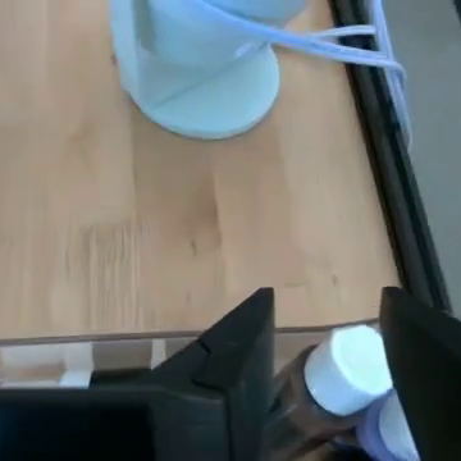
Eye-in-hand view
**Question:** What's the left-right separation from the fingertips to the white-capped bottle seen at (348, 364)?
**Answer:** Estimate: 12 millimetres right.

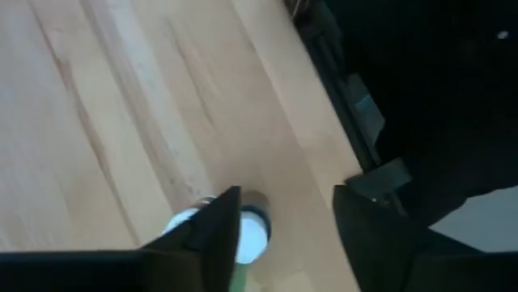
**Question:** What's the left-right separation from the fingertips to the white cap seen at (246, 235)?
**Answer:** Estimate: 19 millimetres left.

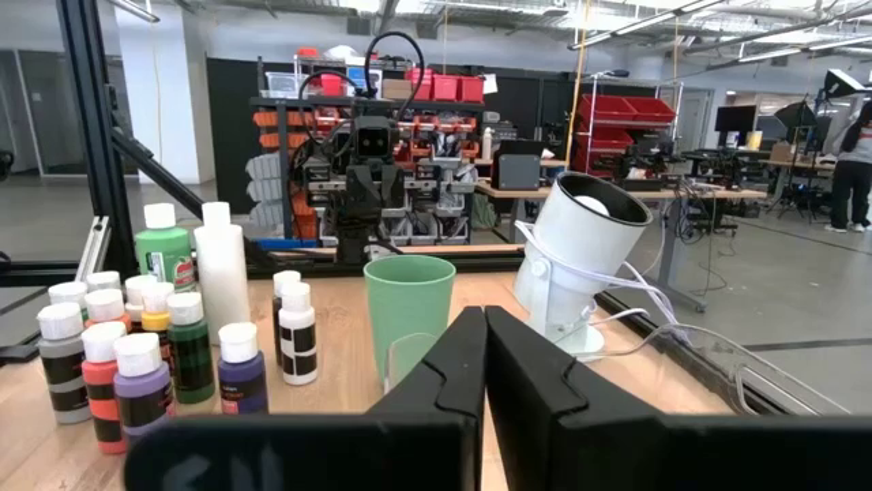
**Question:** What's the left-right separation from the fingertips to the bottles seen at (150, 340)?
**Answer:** Estimate: 220 millimetres left.

